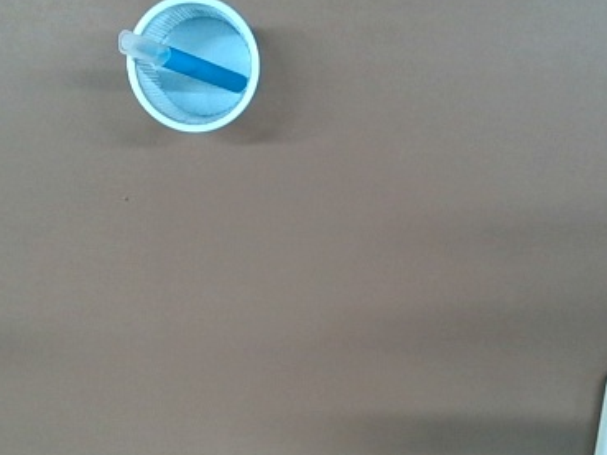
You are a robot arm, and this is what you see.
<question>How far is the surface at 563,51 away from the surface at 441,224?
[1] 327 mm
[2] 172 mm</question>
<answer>[2]</answer>
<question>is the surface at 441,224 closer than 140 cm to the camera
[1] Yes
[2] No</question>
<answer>[1]</answer>
